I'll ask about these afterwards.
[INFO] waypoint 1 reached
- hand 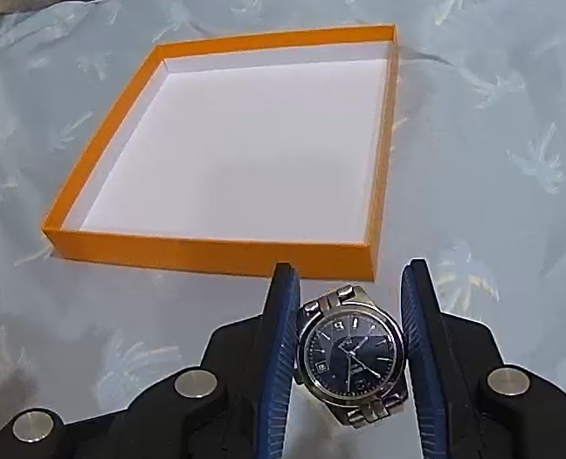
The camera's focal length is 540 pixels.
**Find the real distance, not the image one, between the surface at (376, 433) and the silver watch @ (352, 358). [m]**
0.136 m.

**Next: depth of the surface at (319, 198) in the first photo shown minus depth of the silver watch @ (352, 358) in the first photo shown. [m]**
0.219 m.

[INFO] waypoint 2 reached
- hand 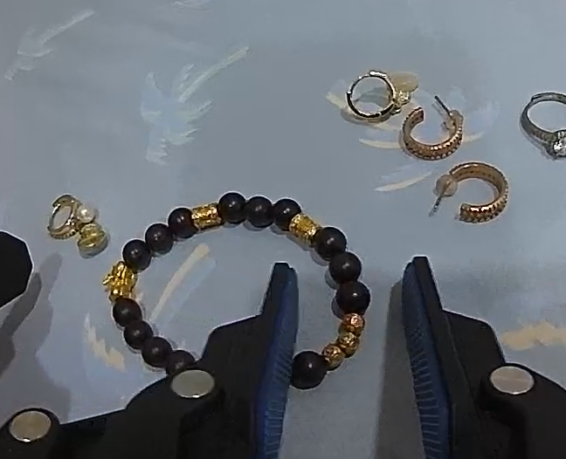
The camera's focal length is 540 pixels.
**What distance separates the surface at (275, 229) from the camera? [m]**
0.148 m.

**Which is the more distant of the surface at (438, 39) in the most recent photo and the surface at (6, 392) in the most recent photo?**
The surface at (438, 39) in the most recent photo.

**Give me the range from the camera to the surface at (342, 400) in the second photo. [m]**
0.120 m.

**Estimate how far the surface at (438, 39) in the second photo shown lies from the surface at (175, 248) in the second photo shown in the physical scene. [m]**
0.110 m.

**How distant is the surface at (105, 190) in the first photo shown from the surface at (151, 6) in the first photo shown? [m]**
0.237 m.

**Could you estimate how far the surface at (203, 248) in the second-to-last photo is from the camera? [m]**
0.287 m.

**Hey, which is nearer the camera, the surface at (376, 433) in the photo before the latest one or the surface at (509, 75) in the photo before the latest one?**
The surface at (376, 433) in the photo before the latest one.

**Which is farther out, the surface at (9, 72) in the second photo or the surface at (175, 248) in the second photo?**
The surface at (9, 72) in the second photo.

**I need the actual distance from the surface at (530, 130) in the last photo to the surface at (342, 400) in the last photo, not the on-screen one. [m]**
0.091 m.

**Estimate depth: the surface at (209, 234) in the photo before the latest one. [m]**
0.329 m.

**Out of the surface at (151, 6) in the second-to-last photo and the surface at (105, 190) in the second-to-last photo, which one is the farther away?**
The surface at (151, 6) in the second-to-last photo.

